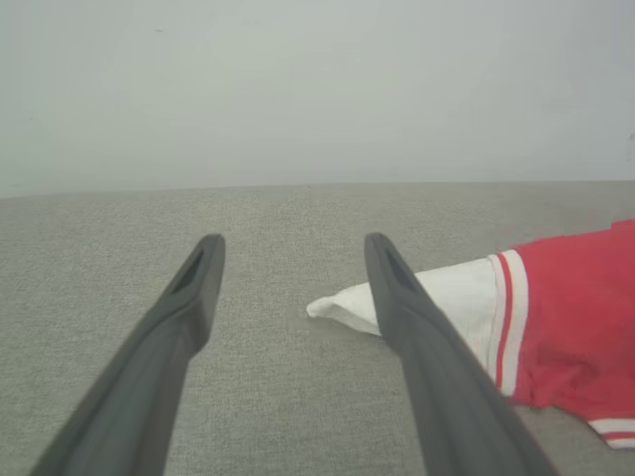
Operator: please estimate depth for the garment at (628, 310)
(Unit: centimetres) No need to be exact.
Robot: 19 cm
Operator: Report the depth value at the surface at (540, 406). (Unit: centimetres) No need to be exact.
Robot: 21 cm
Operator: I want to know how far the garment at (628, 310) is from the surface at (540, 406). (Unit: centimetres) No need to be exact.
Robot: 7 cm
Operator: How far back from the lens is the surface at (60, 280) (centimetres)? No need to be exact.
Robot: 27 cm
